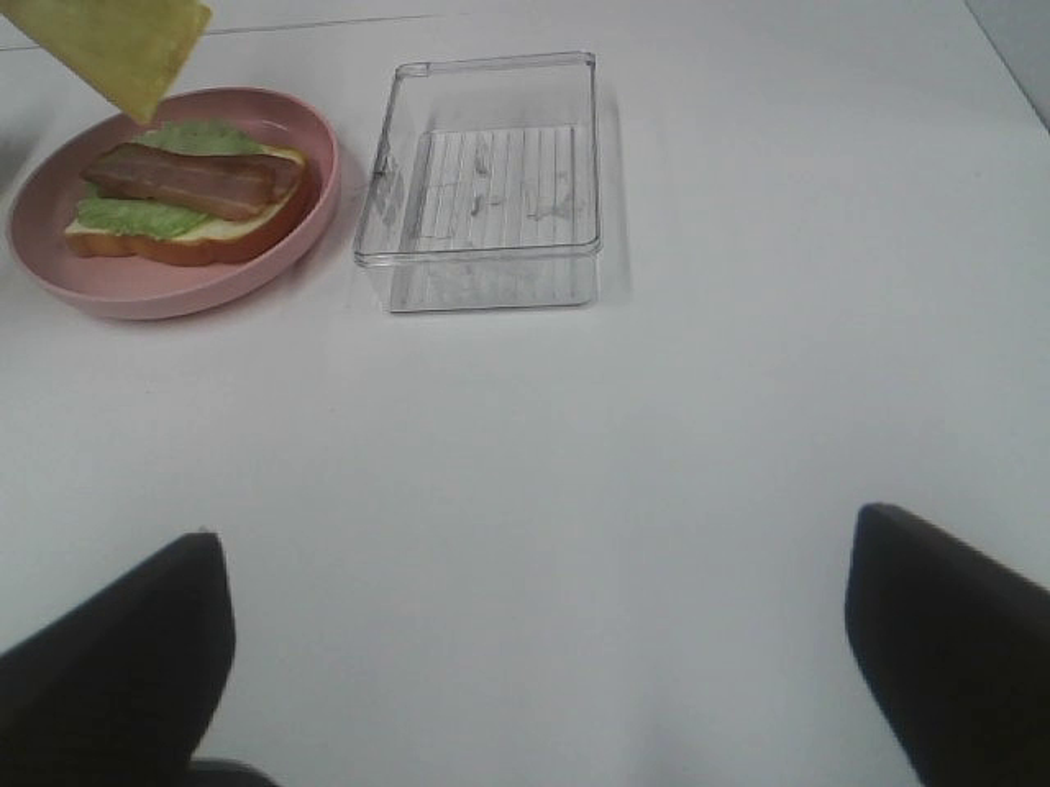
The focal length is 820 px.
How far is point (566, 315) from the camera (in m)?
0.454
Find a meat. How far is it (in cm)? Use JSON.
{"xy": [227, 187], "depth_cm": 50.0}
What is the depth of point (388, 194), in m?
0.495
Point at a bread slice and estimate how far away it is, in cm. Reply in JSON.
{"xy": [214, 241], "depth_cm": 48.6}
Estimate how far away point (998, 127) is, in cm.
51.7
